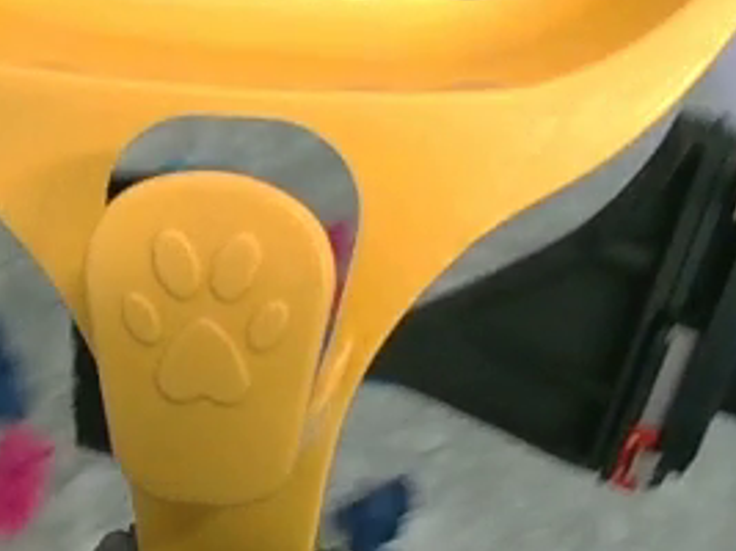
Q1. Find the distance between point [9, 26] and point [544, 117].
Options: 2 inches | 1 inch
A1. 2 inches

Q2. State how much farther from the camera point [530, 442] is than point [9, 26].
Options: 10 inches | 17 inches
A2. 10 inches

Q3. Which lies at the greater depth: point [387, 464] or point [329, 373]?
Options: point [329, 373] | point [387, 464]
A3. point [387, 464]

Q4. Which would the camera see as farther away: point [442, 230] or point [50, 502]?
Options: point [50, 502] | point [442, 230]
A4. point [50, 502]

